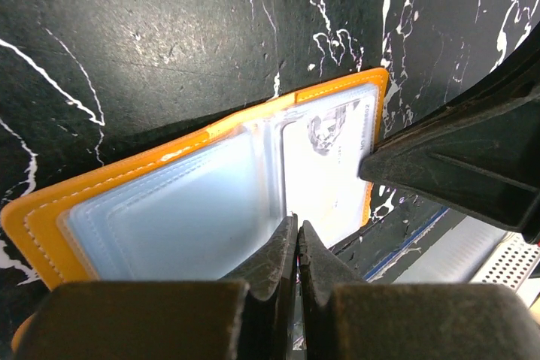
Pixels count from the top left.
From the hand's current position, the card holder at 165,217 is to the left.
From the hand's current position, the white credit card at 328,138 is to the right.
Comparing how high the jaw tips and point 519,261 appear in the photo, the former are higher.
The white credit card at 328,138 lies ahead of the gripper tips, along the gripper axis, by 1.3 inches.
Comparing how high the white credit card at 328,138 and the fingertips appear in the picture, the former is higher.
